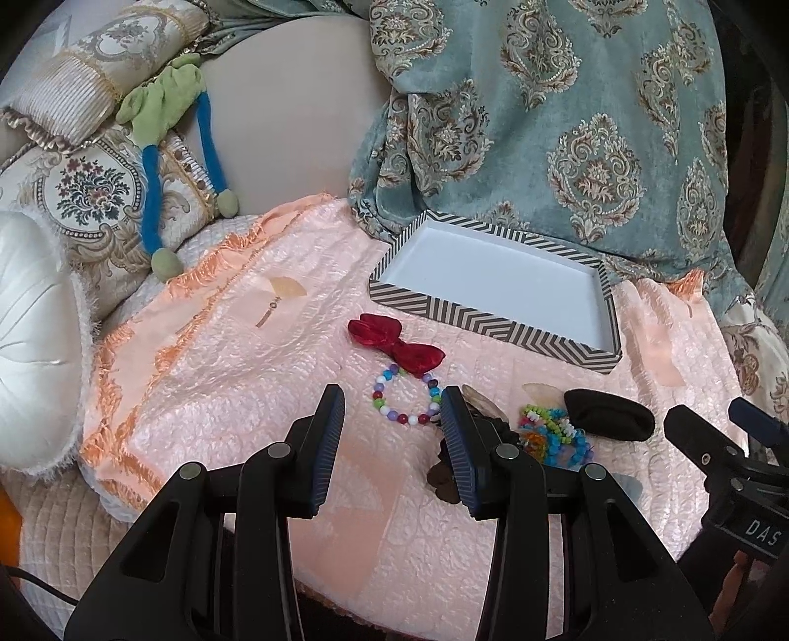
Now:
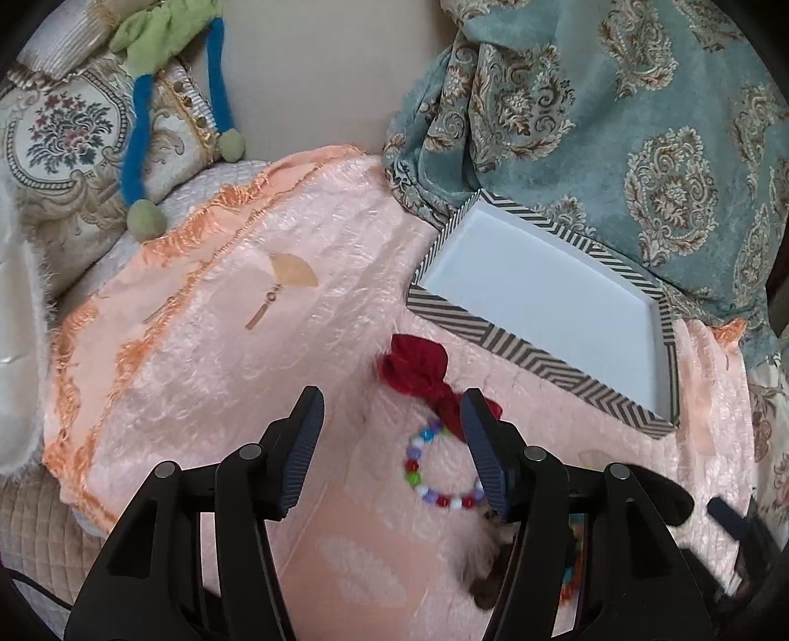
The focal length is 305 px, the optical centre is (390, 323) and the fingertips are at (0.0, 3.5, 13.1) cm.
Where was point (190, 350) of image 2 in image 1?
[215, 345]
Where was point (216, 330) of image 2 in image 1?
[234, 329]
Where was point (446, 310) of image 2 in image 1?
[397, 294]
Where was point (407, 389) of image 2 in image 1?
[369, 343]
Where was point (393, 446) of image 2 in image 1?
[363, 385]
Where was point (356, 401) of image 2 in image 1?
[335, 355]
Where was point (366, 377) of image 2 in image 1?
[341, 340]
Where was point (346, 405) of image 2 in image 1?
[327, 358]
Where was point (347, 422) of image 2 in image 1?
[328, 369]
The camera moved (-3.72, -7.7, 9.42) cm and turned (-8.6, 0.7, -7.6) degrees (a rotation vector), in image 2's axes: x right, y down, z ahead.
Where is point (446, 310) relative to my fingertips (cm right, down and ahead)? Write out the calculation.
Same point in image 1: (397, 294)
Lens distortion: small
With the camera's turn undone = (397, 294) rotated by (8.6, -0.7, 7.6) degrees = (400, 248)
Disparity in y = 248 - 310 = -62 px
Pixels from centre = 248 - 323 = -75 px
Depth = (focal length * move down - pixels from centre * move ahead) / disparity = (305 * (-7.7) - (-75) * 9.42) / (-62) = (-2348.5 - (-706.5)) / (-62) = -1642 / (-62) = 26.5 cm
Right of the camera = (x - centre x) * depth / focal length = (446 - 390) * 26.5 / 305 = 4.9 cm
Down from the camera = (y - centre y) * depth / focal length = (310 - 323) * 26.5 / 305 = -1.1 cm
From the fingertips = (right, down, depth) - fingertips = (4.9, -1.1, 26.5) - (0.0, 3.5, 13.1) = (4.9, -4.6, 13.4) cm
Is that point where the fingertips would close? no
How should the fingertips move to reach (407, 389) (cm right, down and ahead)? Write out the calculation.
Same point in image 1: (369, 343)
Lens distortion: small
With the camera's turn undone = (369, 343) rotated by (8.6, -0.7, 7.6) degrees = (366, 294)
Disparity in y = 294 - 389 = -95 px
Pixels from centre = 294 - 323 = -29 px
Depth = (focal length * move down - pixels from centre * move ahead) / disparity = (305 * (-7.7) - (-29) * 9.42) / (-95) = (-2348.5 - (-273.18)) / (-95) = -2075.32 / (-95) = 21.8 cm
Right of the camera: about 1.2 cm
Down from the camera: about 4.9 cm
From the fingertips = (right, down, depth) - fingertips = (1.2, 4.9, 21.8) - (0.0, 3.5, 13.1) = (1.2, 1.4, 8.7) cm
Is that point where the fingertips would close? no
